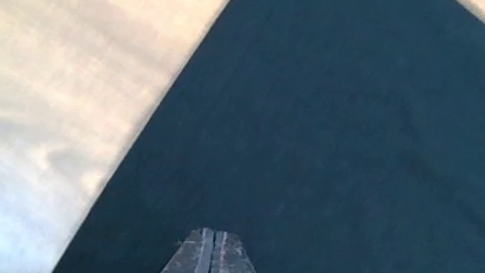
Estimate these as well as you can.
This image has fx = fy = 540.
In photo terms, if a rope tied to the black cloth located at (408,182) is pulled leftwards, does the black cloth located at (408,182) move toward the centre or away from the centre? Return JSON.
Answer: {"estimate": "toward the centre"}
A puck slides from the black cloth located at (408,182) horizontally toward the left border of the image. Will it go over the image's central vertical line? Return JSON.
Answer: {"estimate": "yes"}
